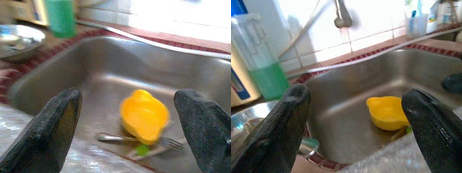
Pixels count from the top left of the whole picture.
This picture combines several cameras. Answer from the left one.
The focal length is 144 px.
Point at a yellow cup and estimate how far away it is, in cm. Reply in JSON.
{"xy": [144, 114], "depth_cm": 33.7}
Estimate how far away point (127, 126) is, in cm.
30.9
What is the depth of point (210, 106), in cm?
7.1
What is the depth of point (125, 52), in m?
0.413
